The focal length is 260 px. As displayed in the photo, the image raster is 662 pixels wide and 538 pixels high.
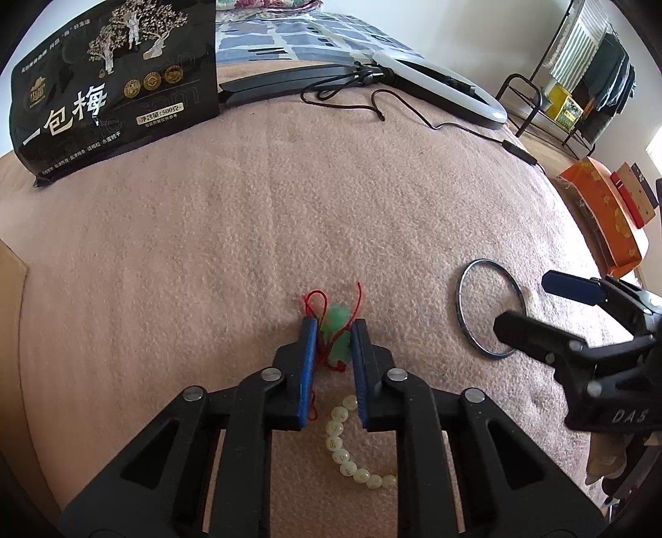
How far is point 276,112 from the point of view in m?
0.20

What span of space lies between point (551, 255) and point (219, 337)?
0.29m

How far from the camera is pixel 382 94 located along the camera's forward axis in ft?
0.86

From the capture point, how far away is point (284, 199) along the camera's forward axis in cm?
15.5

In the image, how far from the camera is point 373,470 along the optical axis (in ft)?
0.29

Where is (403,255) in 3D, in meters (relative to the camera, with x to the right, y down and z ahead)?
(0.043, -0.003, 0.150)

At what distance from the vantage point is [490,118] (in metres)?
0.27

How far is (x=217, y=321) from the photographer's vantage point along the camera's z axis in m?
0.11

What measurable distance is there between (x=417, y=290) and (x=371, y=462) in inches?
3.80

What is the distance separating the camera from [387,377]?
76 mm

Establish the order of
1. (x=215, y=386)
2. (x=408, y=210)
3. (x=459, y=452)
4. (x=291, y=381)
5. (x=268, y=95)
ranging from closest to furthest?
1. (x=459, y=452)
2. (x=291, y=381)
3. (x=215, y=386)
4. (x=408, y=210)
5. (x=268, y=95)

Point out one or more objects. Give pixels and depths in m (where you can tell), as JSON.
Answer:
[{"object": "red cord", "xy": [317, 300]}, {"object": "green pendant", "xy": [337, 333], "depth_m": 0.120}]

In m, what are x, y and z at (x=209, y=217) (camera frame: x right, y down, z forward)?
(-0.074, -0.026, 0.139)

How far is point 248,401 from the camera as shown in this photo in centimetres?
6.3

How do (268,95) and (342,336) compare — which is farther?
(268,95)

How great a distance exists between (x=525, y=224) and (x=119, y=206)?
0.35 meters

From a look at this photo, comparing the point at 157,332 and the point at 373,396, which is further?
the point at 157,332

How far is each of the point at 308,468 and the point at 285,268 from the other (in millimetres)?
102
